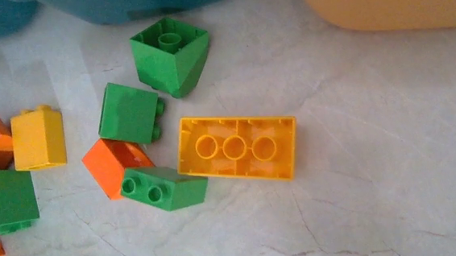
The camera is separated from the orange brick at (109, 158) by 17.7 cm.
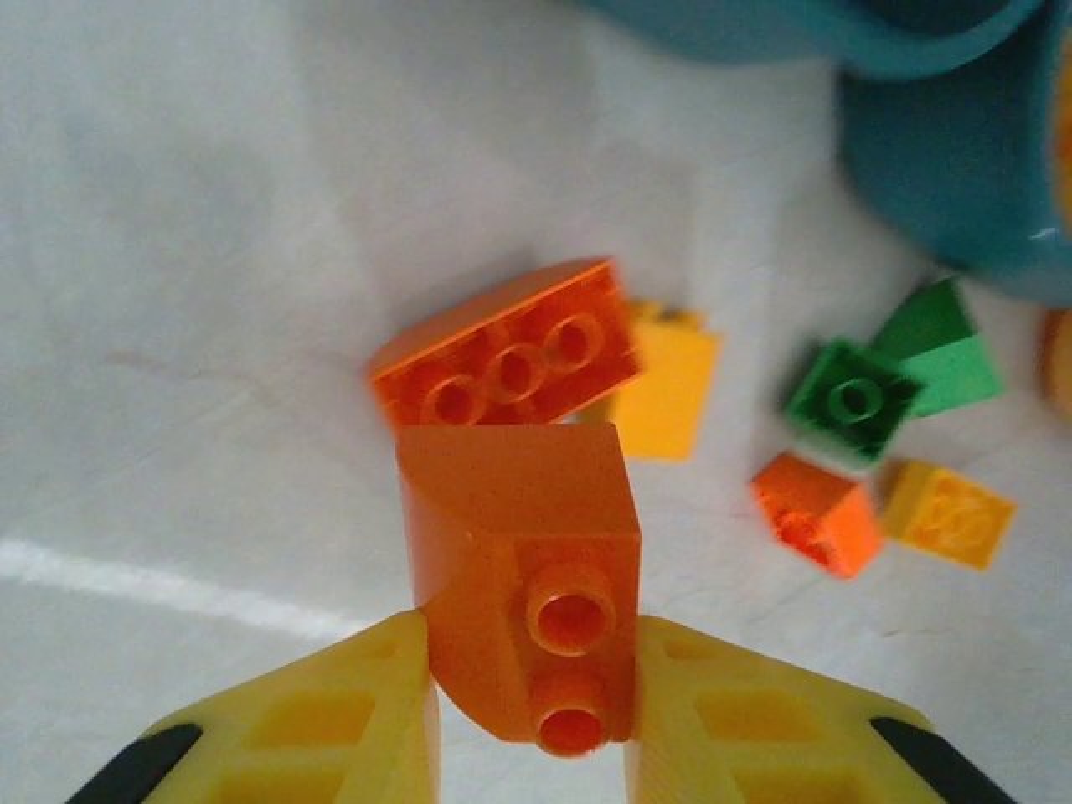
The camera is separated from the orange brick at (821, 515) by 20.0 cm.
